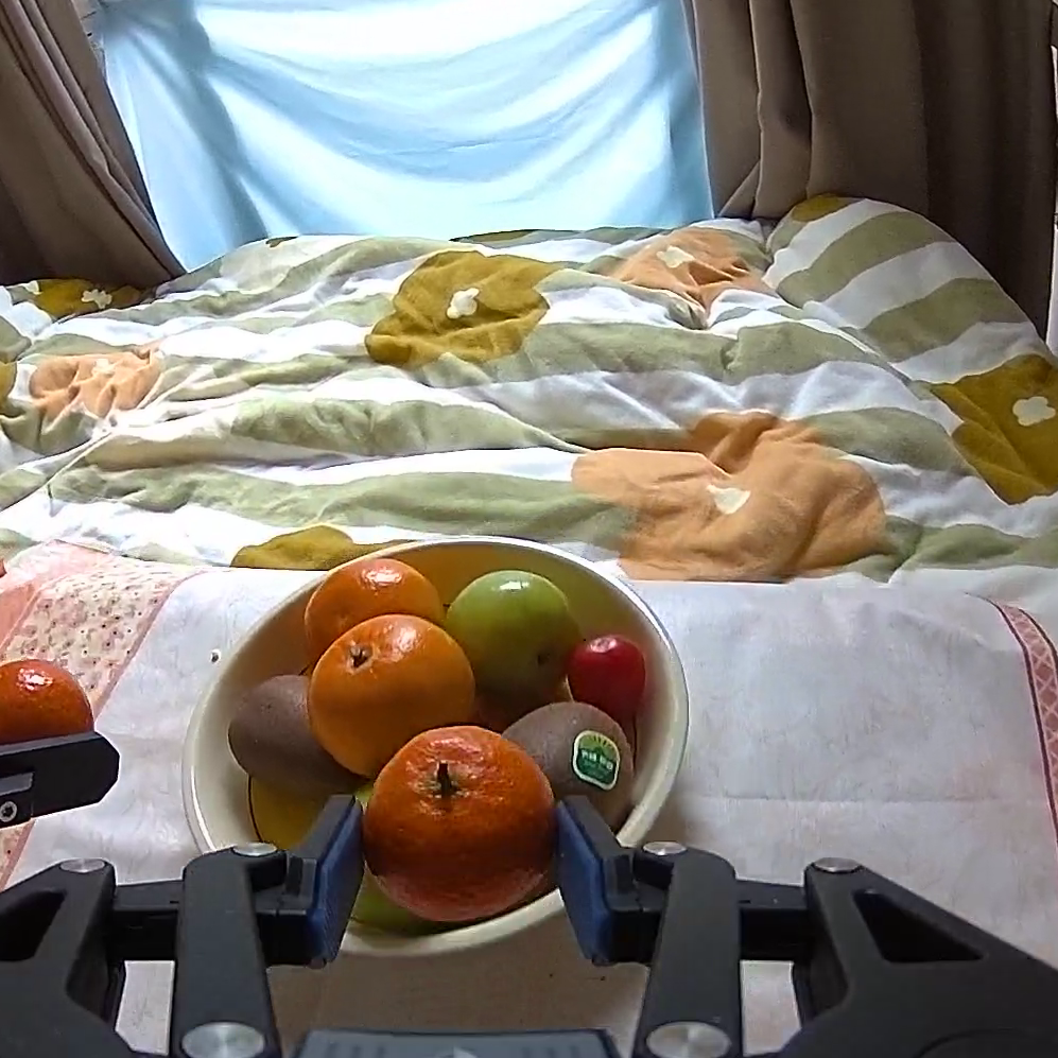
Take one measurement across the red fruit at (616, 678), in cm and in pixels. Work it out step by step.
True size ≈ 3.2 cm
Endpoints: (573, 652), (643, 695)
Size in pixels = sqrt((643 - 573)^2 + (695 - 652)^2) = 82 px
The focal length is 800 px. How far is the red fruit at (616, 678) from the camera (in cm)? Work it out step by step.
Distance from the camera = focal length * true size / size in pixels = 800 * 3.2 / 82 = 31.2 cm
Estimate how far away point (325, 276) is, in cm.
113.4
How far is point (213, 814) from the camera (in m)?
0.295
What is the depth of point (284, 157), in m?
1.395
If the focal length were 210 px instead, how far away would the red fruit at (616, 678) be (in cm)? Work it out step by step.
Distance from the camera = focal length * true size / size in pixels = 210 * 3.2 / 82 = 8.2 cm
